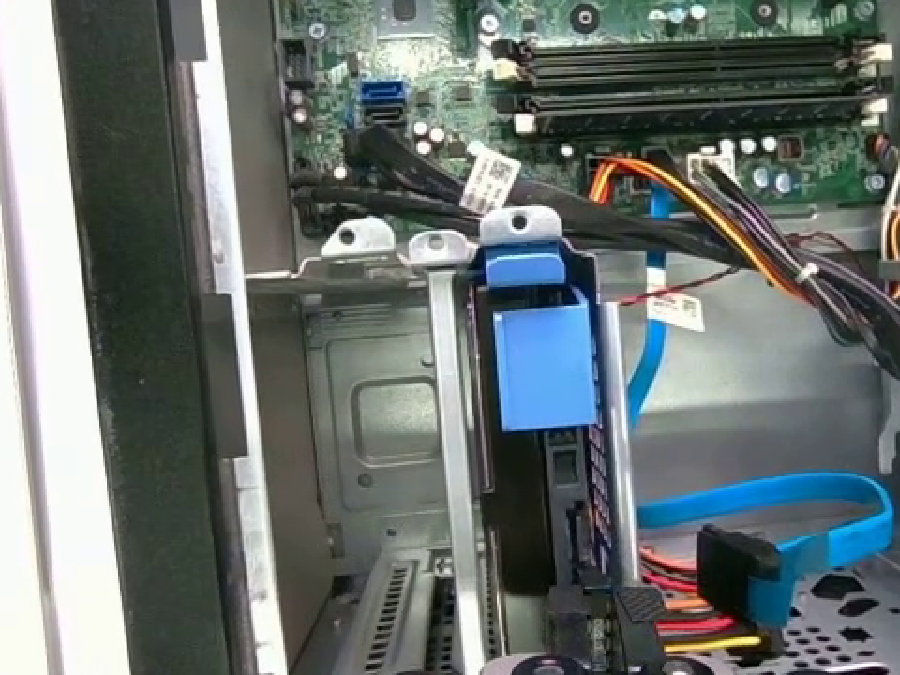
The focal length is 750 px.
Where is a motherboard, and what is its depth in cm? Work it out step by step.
Location: (550, 21)
Opposite edges: (280, 41), (876, 41)
Span in pixels = 876 - 280 = 596 px
Real span ~ 23.8 cm
Depth = focal length * real span / span in pixels = 750 * 23.8 / 596 = 29.9 cm
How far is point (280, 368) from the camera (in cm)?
26.1
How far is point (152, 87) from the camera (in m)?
0.135
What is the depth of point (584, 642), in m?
0.143
